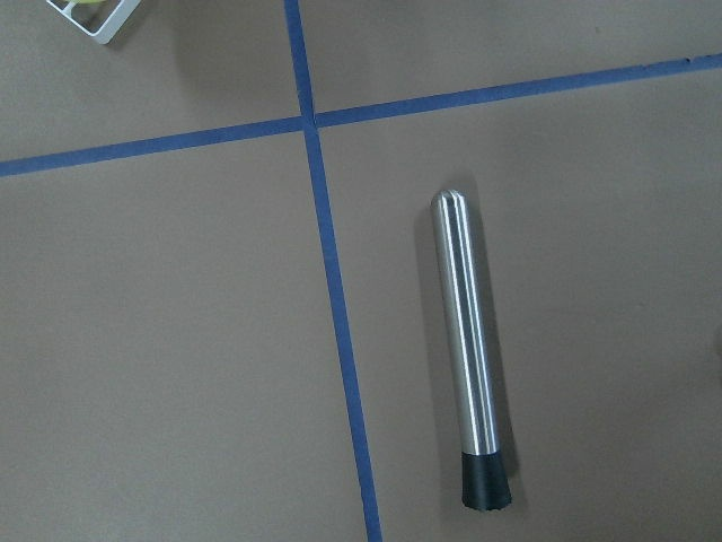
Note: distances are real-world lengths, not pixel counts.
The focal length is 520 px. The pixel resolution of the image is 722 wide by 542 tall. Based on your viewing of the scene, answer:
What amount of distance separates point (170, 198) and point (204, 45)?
0.345 feet

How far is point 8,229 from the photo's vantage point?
353 millimetres

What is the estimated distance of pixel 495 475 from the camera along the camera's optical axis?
0.34 meters

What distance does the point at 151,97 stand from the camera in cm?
35.3

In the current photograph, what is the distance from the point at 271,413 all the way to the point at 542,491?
0.641 ft

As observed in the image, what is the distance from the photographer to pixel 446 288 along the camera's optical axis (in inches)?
13.56

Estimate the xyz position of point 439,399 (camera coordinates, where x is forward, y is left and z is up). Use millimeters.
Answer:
(362, -54, -86)

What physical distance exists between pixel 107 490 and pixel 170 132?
0.813 feet

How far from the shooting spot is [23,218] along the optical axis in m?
0.35

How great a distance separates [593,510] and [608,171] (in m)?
0.24

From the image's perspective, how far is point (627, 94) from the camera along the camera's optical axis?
36.0 cm

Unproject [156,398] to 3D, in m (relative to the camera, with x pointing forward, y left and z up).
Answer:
(0.358, 0.140, -0.084)

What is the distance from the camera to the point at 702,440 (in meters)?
0.37

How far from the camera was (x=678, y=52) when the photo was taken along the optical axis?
360 millimetres

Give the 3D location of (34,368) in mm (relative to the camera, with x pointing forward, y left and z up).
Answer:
(356, 222, -64)

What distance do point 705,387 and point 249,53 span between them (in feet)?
1.28

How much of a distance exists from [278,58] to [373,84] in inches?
2.64

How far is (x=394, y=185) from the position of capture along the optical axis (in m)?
0.36
